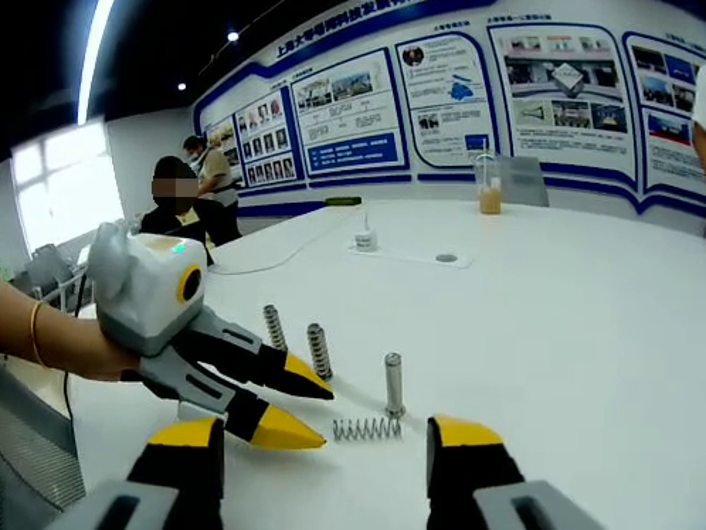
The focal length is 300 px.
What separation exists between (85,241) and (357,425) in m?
4.867

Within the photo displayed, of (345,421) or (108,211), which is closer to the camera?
(345,421)

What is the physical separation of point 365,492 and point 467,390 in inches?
4.88

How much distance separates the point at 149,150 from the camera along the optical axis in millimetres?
3667

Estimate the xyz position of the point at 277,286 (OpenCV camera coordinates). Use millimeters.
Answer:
(-131, 38, 502)

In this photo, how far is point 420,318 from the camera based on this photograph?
35.0cm

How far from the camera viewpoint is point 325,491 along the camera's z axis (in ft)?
0.506

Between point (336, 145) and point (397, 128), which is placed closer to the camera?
point (397, 128)

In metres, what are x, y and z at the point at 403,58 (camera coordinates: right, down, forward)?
(0.431, -1.625, 1.917)

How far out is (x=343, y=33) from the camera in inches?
81.81

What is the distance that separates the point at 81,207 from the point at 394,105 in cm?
437.7

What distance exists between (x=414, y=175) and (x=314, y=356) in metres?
2.301

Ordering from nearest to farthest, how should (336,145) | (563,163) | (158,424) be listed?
(158,424), (563,163), (336,145)

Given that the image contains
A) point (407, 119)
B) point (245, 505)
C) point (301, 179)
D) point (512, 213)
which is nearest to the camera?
point (245, 505)

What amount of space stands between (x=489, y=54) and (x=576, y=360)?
2167mm

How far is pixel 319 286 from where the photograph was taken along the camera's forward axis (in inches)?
18.80

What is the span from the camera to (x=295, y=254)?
66.6 centimetres

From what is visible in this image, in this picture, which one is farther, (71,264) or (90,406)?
(71,264)

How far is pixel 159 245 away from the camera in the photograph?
0.502ft

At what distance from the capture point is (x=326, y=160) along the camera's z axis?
9.259 ft

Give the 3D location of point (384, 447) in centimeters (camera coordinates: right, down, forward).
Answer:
(2.6, 13.1, 18.6)

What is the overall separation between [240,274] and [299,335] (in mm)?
309

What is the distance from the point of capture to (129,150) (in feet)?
11.181
